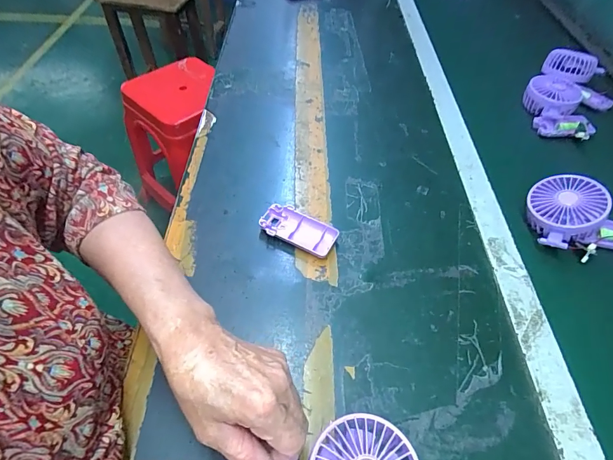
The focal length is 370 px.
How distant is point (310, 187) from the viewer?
520mm

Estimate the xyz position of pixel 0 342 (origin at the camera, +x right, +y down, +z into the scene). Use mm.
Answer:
(-164, 60, 204)

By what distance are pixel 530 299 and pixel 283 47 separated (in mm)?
690

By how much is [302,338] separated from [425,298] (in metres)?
0.15

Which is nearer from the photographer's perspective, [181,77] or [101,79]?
[181,77]

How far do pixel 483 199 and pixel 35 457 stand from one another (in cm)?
53.5

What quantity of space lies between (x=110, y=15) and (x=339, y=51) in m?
1.31

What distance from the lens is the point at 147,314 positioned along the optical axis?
0.27 metres

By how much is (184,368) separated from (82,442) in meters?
0.08

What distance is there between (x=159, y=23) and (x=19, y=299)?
2.66 m

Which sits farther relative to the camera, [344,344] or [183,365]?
[344,344]

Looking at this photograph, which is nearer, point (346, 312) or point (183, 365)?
point (183, 365)

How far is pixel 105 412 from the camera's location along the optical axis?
0.907 ft

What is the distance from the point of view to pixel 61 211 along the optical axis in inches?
12.29

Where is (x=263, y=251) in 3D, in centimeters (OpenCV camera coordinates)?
(-5.2, 2.6, 45.4)

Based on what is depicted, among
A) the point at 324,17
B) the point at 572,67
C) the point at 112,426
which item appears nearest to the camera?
the point at 112,426

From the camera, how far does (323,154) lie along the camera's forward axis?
568 mm

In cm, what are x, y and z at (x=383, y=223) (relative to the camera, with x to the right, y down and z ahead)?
(10.2, -0.9, 48.4)

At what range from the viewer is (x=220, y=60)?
0.75 meters

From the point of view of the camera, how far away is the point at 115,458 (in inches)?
11.17

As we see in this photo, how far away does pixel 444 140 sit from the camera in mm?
599

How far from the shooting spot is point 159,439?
323 millimetres

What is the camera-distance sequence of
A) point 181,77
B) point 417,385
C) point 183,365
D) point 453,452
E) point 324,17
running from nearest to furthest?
point 183,365 → point 453,452 → point 417,385 → point 324,17 → point 181,77
